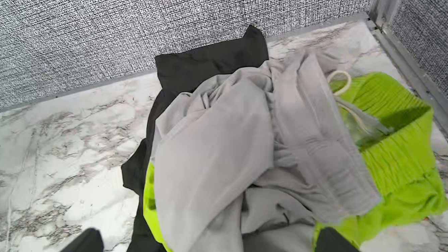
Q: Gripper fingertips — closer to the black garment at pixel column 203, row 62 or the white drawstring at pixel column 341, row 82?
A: white drawstring
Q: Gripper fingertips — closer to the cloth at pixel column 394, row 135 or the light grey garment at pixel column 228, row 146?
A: light grey garment
